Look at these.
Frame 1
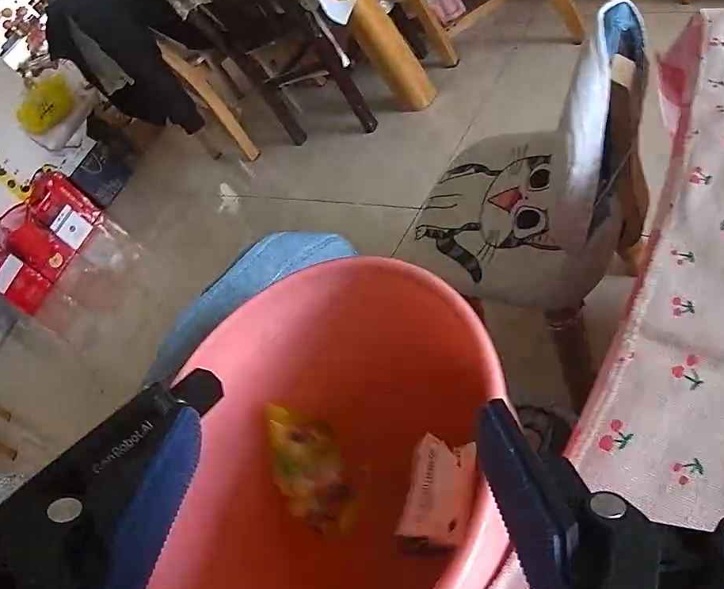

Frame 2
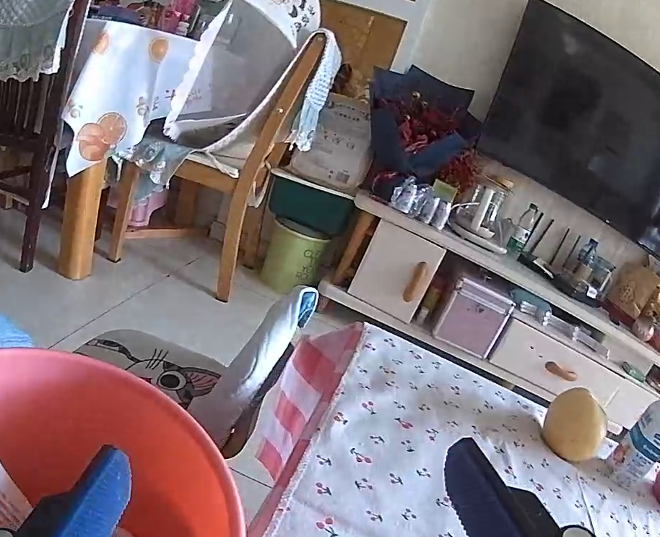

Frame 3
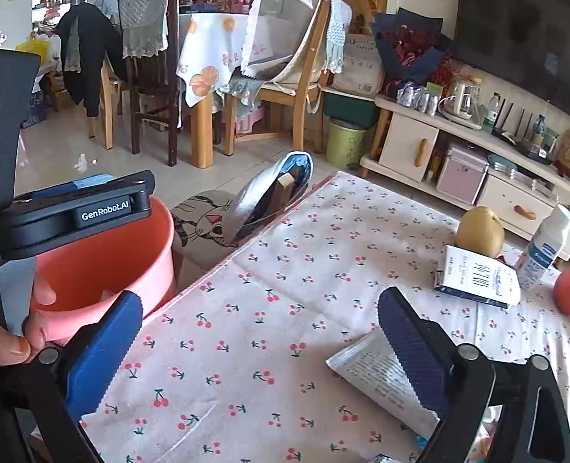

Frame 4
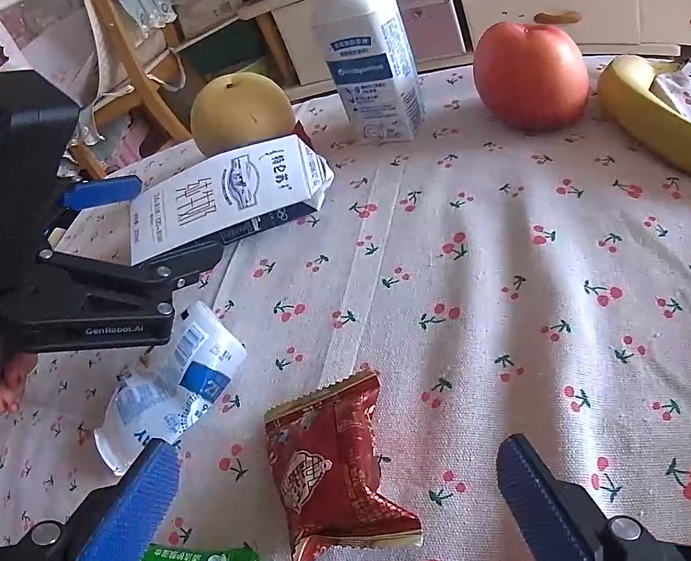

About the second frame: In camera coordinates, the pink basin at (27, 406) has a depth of 21.1 cm.
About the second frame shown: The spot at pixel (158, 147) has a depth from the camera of 121.8 cm.
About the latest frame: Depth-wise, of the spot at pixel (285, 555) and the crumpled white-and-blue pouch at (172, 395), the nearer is the spot at pixel (285, 555).
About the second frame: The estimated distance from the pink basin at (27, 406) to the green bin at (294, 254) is 136.0 cm.
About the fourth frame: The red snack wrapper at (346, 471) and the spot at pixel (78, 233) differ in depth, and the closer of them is the red snack wrapper at (346, 471).
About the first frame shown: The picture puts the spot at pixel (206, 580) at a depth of 22.3 cm.
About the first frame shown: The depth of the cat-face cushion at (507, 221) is 53.4 cm.
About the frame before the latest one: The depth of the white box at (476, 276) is 30.4 cm.
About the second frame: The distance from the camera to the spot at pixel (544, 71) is 141.0 cm.
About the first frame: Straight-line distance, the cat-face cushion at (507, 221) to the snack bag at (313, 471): 36.6 cm.
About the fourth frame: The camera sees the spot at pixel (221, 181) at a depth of 25.8 cm.
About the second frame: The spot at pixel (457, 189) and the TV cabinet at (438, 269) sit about 30.3 cm from each other.
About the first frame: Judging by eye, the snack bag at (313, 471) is 29.2 cm from the camera.
